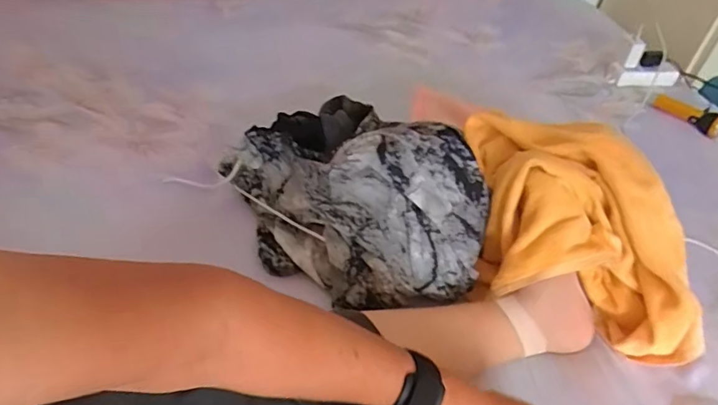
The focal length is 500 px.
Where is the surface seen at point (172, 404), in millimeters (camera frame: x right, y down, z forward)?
(-139, 150, 373)

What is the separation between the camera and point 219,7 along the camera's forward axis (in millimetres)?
1104

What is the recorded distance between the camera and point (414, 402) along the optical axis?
0.361 meters

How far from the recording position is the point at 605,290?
57.8cm

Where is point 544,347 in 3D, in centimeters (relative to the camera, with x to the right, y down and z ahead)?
(21.0, 16.4, 56.7)

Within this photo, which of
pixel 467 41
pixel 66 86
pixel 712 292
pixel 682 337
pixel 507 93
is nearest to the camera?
pixel 682 337

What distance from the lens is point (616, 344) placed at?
56.0 cm

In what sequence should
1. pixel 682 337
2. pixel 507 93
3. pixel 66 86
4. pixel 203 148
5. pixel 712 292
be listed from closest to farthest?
pixel 682 337, pixel 712 292, pixel 203 148, pixel 66 86, pixel 507 93

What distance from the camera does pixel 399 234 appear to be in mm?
561

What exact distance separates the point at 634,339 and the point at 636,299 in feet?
0.145

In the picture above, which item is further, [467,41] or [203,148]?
[467,41]

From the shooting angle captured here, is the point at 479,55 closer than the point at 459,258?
No

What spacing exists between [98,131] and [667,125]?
0.947 meters

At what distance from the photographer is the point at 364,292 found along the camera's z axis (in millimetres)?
565

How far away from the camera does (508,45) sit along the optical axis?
1.033 m

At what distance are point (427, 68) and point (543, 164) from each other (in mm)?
473

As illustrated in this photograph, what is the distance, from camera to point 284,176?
67.8 centimetres

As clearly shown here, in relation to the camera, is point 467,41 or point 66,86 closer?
point 66,86

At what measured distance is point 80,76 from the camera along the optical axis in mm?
852

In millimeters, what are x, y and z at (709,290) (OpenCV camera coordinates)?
(438, 109, 626)

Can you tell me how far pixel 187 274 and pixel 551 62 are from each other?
2.945 ft

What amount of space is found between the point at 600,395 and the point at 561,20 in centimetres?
77.5

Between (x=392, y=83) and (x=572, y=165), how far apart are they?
18.72 inches
